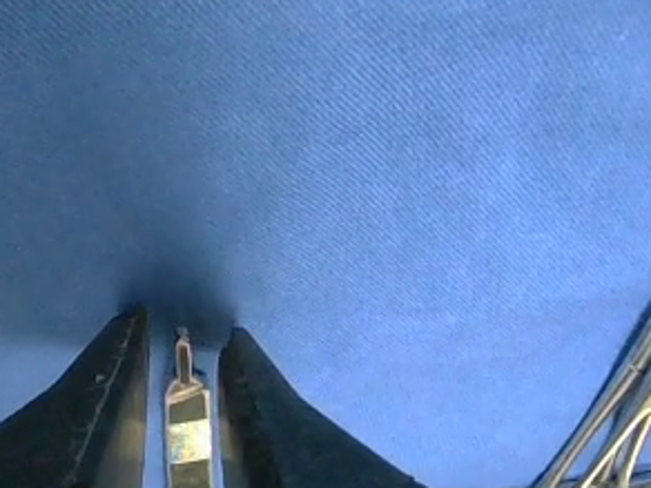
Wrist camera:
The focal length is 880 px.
Order the point at x=545, y=79 and the point at x=522, y=212 by distance to the camera: which is closest? Tell me briefly.
=> the point at x=545, y=79
is the point at x=339, y=85 more distant from the lens than the point at x=317, y=295
=> no
Give me the depth of the point at x=373, y=170. [centimeters] Tell me briefly.
=> The depth is 12.7 centimetres.
What's the camera depth reading for the point at x=152, y=141? [centimeters] Tell me briefly.
=> 11.2 centimetres or so.
what depth is the point at x=342, y=119 at
[centimeters] Tell me briefly.
=> About 11.7 centimetres.
